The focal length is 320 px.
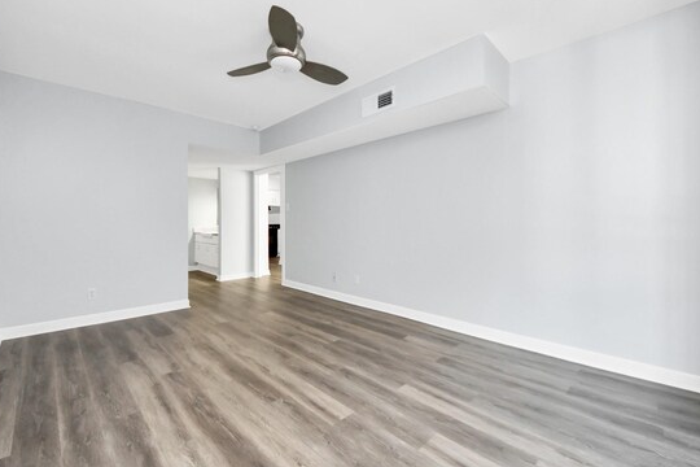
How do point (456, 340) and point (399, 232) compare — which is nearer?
point (456, 340)

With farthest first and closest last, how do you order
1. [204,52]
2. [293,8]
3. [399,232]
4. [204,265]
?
[204,265], [399,232], [204,52], [293,8]

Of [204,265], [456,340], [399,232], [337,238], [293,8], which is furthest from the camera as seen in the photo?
[204,265]

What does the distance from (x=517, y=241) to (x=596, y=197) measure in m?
0.69

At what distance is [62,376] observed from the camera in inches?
90.3

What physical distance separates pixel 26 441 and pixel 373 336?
2.57 m

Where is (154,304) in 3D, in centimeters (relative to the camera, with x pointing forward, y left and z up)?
(393, 250, -89)

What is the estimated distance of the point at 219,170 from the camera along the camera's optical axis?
19.7ft

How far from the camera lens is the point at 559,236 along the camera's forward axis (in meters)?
2.85

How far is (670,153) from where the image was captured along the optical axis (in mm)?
2393

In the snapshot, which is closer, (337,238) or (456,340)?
(456,340)

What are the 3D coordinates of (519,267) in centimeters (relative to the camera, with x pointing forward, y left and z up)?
(307, -156, -31)

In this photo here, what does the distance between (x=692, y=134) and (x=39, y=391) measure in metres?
4.83

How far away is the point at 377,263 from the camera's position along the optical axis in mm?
4296

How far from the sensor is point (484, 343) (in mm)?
3161

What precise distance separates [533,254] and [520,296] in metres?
0.40

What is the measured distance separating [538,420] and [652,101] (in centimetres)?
240

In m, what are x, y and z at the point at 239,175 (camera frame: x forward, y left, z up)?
(6.31, 2.28, 1.18)

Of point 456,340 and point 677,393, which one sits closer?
point 677,393

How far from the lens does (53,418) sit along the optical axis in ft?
5.94

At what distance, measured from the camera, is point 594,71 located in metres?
2.66

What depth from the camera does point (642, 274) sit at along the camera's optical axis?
8.21 feet

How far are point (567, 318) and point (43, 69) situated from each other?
537 cm
